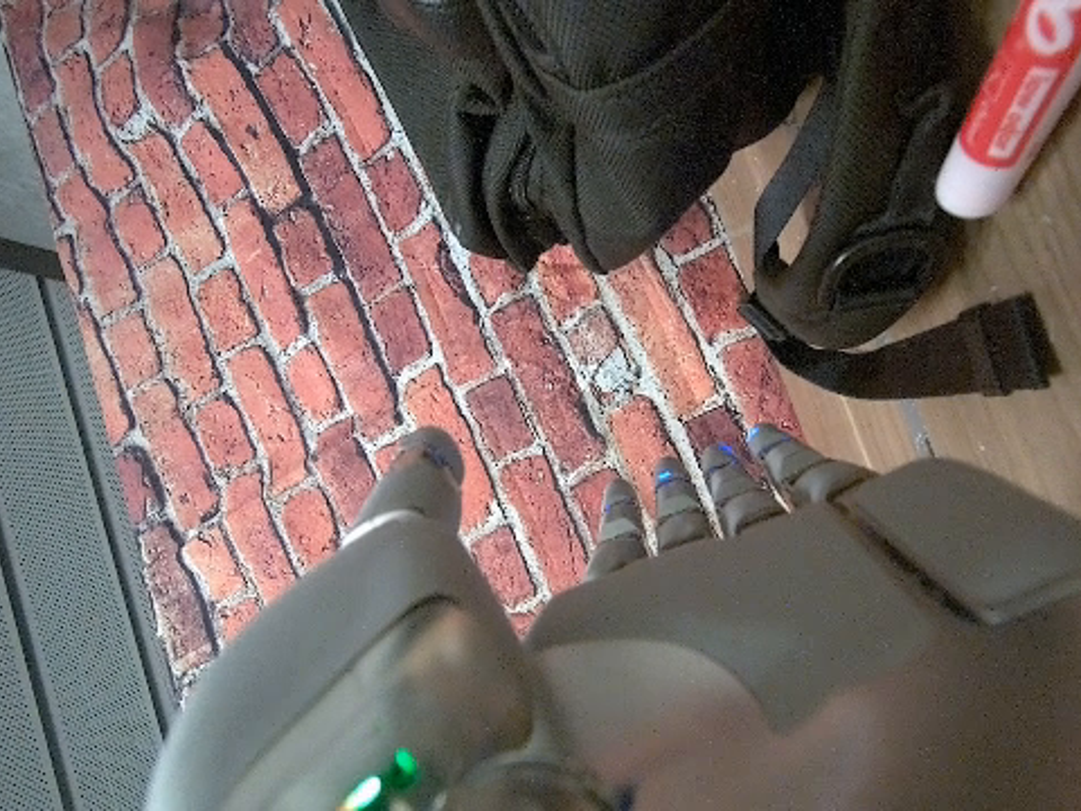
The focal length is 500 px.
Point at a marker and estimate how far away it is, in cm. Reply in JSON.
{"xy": [1023, 95], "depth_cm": 10.6}
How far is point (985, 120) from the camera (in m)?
0.116
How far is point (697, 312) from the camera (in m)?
0.537
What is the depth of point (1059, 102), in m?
0.106
